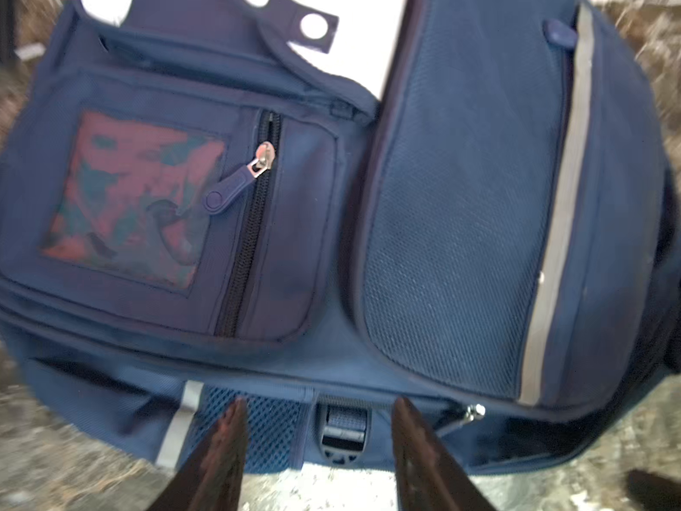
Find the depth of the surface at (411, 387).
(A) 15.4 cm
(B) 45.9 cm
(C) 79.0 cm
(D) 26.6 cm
(A)

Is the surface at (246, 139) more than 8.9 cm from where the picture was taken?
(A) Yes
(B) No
(A)

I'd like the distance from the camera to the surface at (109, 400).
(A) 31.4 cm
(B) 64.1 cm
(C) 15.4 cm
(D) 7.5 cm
(C)

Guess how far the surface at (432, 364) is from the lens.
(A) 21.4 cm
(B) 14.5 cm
(B)

